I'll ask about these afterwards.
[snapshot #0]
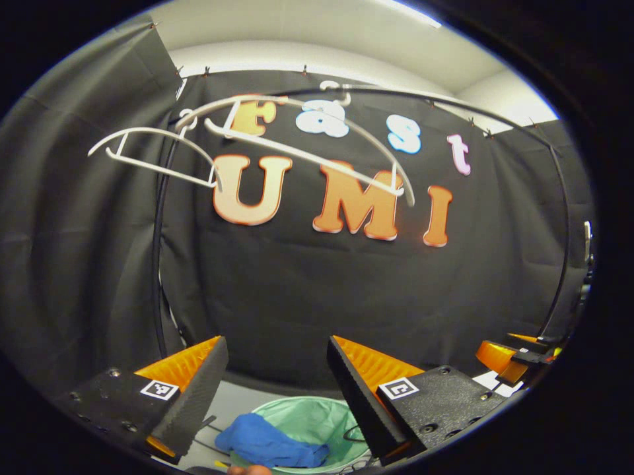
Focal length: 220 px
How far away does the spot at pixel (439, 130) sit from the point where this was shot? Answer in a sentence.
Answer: I'd say 804 mm.
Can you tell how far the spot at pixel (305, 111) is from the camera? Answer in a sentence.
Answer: The spot at pixel (305, 111) sits about 748 mm away.
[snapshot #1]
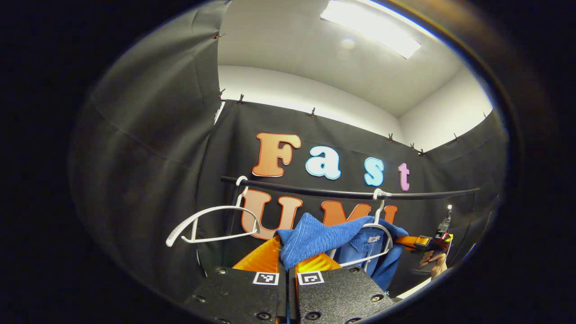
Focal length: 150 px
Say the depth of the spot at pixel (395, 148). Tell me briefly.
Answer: Close to 1006 mm.
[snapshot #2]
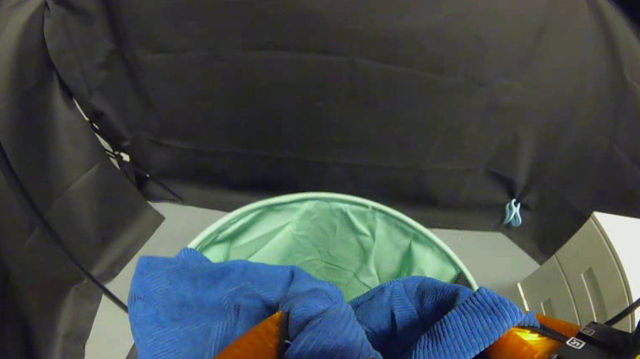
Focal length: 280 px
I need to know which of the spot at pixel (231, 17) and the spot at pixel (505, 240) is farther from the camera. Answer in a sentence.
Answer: The spot at pixel (505, 240) is the more distant one.
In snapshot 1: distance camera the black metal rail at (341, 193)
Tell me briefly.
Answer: Depth: 294 mm.
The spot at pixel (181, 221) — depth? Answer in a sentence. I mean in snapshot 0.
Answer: The spot at pixel (181, 221) sits about 733 mm away.
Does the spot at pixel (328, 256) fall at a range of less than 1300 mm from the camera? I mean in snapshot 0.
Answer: Yes
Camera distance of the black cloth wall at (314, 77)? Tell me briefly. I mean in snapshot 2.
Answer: Somewhere near 611 mm.
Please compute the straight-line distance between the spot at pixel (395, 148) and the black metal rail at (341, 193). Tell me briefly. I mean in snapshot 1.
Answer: approx 1118 mm
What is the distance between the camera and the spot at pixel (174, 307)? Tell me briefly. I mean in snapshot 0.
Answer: About 754 mm from the camera.
